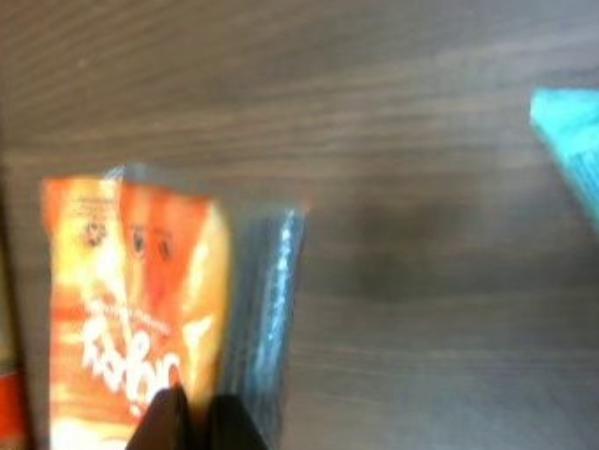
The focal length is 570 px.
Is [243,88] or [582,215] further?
[243,88]

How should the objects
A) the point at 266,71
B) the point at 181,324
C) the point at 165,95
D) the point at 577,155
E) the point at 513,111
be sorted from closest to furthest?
the point at 181,324, the point at 577,155, the point at 513,111, the point at 266,71, the point at 165,95

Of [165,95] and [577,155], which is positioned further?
[165,95]

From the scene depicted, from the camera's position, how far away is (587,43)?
0.643ft

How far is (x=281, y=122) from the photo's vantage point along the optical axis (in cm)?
23.9

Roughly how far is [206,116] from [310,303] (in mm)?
94

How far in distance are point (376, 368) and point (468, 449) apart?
0.043 m

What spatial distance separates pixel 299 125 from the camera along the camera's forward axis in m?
0.237

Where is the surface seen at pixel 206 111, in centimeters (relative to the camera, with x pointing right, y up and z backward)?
(-4.2, 5.1, -25.3)

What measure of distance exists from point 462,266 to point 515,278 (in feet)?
0.057

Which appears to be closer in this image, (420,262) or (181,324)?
(181,324)

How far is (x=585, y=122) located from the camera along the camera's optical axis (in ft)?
0.614

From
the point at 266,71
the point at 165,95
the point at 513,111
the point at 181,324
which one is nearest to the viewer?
the point at 181,324

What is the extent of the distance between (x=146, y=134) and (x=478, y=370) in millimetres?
174

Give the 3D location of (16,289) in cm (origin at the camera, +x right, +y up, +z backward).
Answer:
(-16.8, -3.9, -31.8)

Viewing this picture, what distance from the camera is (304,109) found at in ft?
0.771

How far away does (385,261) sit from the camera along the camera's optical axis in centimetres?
23.0

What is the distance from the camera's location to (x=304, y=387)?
251 mm

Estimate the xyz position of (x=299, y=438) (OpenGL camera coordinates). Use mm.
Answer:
(-1, -93, -254)

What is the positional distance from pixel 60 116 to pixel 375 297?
0.613ft

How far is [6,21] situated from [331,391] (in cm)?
26.0

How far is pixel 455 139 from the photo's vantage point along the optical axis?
21.4 centimetres

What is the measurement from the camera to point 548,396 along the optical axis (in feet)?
0.702
